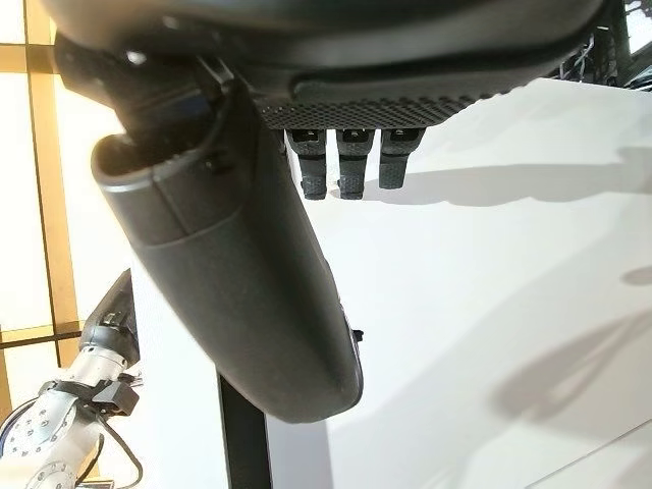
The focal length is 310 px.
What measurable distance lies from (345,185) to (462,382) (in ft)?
0.789

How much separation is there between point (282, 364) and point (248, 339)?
11 mm

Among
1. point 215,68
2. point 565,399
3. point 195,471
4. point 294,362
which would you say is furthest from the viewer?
point 565,399

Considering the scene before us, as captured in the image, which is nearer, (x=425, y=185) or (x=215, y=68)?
(x=215, y=68)

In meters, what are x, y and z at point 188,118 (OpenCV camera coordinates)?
(-0.021, -0.021, 0.047)

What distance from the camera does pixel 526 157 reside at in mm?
365

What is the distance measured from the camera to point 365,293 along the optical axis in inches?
10.44

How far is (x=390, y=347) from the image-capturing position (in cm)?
27.1

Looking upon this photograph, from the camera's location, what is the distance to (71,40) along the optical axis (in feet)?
0.139

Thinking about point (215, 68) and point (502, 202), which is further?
point (502, 202)

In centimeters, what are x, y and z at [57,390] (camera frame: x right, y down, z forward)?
(-28.1, 14.6, 32.1)

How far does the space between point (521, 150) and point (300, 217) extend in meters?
0.397

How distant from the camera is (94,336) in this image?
0.358m

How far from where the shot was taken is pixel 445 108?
2.72 inches

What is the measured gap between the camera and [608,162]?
43.5 cm

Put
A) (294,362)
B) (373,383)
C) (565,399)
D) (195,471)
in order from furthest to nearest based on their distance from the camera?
(565,399) > (373,383) > (195,471) > (294,362)

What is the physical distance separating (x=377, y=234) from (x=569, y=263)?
0.282 metres

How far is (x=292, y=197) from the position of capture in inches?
2.45

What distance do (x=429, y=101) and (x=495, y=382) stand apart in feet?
1.117

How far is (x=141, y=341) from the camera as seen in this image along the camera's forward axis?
0.184m

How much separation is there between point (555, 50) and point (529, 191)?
1.240 ft

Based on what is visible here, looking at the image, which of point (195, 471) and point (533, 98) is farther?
point (533, 98)

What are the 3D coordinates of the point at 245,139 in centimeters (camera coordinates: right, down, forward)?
(-1.3, -1.9, 5.1)
